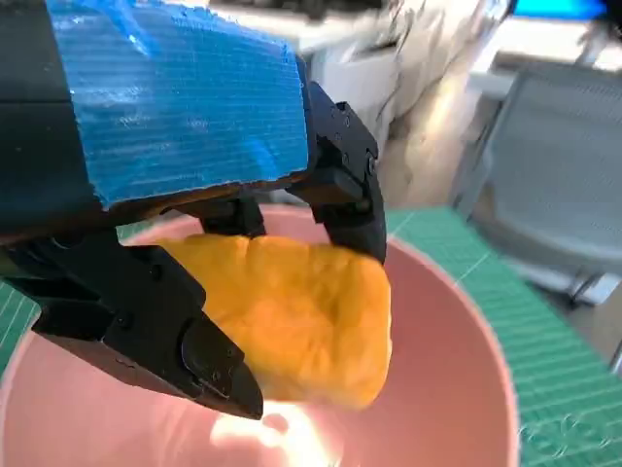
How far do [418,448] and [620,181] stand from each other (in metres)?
0.894

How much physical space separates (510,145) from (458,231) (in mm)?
572

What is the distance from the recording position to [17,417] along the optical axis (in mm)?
129

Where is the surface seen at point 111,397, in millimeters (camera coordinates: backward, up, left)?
(-179, -77, 94)

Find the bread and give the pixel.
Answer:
(293, 315)

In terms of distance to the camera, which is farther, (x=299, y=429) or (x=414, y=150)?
(x=414, y=150)

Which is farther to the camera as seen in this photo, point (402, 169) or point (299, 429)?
point (402, 169)

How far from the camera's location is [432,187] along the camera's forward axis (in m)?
1.933

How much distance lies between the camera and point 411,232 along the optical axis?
412 mm

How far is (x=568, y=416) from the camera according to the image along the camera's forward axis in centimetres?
24.9

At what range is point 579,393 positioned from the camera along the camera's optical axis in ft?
0.867

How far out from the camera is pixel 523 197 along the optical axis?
91.9 centimetres

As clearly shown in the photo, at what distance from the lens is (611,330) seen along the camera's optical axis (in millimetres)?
1266

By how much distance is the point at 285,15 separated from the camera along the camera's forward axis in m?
1.331

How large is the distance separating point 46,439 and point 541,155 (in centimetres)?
97.1

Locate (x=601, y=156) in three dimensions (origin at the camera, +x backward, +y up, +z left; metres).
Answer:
(-0.792, 0.168, -0.612)

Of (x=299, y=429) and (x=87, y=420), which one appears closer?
(x=87, y=420)

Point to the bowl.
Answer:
(466, 390)

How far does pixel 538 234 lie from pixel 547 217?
54 mm
